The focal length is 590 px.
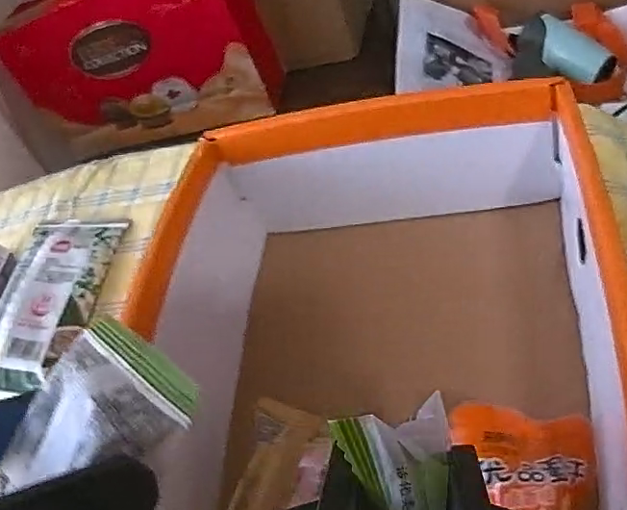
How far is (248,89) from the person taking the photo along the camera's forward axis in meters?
0.695

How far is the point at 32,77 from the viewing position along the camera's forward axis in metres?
0.696

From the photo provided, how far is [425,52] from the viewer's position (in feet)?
2.055

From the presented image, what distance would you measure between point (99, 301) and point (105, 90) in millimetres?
449

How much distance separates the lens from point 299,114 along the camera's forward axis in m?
0.271

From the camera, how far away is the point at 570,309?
9.64 inches

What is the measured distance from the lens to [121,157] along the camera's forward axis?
441 mm

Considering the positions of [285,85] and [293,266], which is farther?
[285,85]

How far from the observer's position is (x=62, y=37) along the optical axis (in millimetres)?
643

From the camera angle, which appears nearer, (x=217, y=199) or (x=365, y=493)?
(x=365, y=493)

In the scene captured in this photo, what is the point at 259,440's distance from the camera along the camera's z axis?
0.813ft

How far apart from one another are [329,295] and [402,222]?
0.180 ft

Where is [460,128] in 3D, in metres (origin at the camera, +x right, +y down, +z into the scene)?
(0.065, -0.058, 0.258)

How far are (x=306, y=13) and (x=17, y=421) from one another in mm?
648

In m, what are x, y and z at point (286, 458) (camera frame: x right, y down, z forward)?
(-0.013, 0.083, 0.232)

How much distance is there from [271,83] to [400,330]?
515mm

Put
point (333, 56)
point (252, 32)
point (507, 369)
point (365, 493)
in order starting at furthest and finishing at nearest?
1. point (333, 56)
2. point (252, 32)
3. point (507, 369)
4. point (365, 493)
